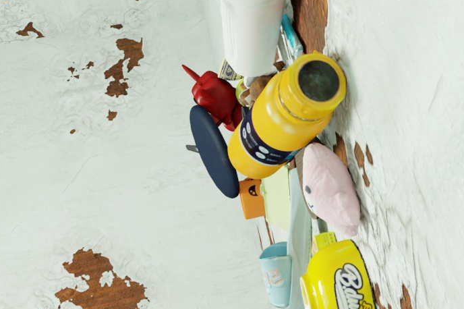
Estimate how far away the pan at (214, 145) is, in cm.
129.4
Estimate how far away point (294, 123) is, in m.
0.655
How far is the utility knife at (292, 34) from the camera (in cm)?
81.7
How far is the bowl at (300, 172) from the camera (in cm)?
77.8
